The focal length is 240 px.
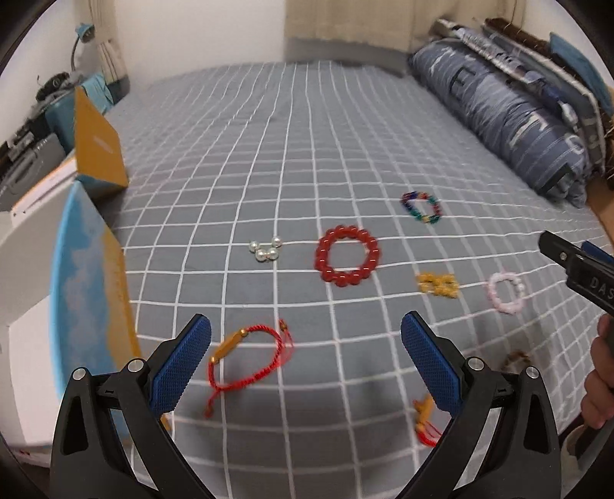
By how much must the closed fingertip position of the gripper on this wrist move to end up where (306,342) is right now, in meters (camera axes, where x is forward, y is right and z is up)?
(0.059, 0.001, -0.041)

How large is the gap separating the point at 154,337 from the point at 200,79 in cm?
100.0

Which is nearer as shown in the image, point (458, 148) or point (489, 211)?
point (489, 211)

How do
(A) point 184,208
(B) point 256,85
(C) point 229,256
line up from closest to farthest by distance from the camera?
(C) point 229,256
(A) point 184,208
(B) point 256,85

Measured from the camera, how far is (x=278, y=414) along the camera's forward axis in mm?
151

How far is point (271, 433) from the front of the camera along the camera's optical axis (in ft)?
0.461

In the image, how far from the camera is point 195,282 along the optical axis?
21.9 cm

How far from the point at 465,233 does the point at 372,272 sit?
0.547ft

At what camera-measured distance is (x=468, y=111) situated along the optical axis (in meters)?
0.545

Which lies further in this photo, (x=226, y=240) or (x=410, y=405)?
(x=226, y=240)

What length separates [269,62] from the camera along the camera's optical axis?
798mm

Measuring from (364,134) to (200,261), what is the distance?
0.434 m

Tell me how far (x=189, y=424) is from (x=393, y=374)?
17.8 centimetres

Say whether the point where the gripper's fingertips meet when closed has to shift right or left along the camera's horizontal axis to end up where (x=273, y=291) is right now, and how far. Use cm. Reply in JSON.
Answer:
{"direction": "left", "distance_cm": 3.0}

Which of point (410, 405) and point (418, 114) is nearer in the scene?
point (410, 405)

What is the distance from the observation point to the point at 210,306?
20.5 centimetres

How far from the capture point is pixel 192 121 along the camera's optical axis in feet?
1.688

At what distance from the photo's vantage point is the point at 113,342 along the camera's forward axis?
5.21 inches

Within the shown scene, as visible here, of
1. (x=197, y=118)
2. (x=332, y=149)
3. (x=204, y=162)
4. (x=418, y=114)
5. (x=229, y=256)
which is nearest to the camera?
(x=229, y=256)

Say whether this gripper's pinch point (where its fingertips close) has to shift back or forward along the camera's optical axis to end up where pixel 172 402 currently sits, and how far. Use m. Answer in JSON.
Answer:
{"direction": "back", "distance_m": 0.068}

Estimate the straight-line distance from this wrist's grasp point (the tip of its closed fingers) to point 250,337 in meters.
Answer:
0.086

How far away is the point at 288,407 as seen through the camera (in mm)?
156

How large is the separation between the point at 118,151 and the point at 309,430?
0.487 meters

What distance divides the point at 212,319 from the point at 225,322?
13 mm

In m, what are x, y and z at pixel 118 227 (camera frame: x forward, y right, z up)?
(0.262, -0.270, 0.036)

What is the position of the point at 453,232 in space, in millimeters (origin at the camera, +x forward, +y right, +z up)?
(275, 202, 26)

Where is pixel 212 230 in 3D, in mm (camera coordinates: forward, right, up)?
(264, -110, 26)
